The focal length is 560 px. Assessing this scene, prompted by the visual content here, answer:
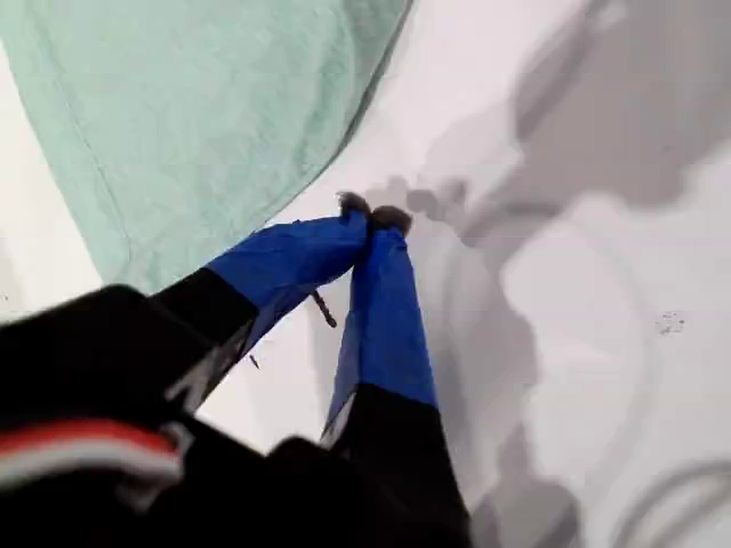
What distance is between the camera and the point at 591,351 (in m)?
0.185

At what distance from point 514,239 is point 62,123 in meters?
0.224

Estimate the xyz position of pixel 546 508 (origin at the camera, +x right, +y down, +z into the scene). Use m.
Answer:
(0.065, 0.083, 0.199)

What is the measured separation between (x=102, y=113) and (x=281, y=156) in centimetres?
10.3

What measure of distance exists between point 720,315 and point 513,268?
0.061 metres

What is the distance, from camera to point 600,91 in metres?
0.173

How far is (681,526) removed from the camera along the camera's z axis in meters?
0.181

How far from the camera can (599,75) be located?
6.77 inches

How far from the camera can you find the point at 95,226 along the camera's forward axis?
27.9cm

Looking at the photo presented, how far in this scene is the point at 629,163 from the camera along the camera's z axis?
172mm

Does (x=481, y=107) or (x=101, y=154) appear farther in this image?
(x=101, y=154)

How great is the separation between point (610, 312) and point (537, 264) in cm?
2.7

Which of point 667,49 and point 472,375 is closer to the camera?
point 667,49

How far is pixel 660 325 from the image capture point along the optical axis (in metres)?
0.174

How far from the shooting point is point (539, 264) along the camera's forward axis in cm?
18.8

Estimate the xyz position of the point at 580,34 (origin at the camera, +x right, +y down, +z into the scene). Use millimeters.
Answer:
(66, -73, 172)

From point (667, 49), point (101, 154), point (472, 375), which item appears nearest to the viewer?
point (667, 49)

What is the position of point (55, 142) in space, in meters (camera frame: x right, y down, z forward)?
(-0.153, -0.066, 0.283)

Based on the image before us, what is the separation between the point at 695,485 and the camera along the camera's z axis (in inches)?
6.97

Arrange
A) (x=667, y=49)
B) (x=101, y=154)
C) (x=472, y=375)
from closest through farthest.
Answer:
(x=667, y=49) → (x=472, y=375) → (x=101, y=154)

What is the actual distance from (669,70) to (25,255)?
12.49 inches

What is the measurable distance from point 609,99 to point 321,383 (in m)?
0.150

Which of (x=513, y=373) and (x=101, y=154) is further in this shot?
(x=101, y=154)
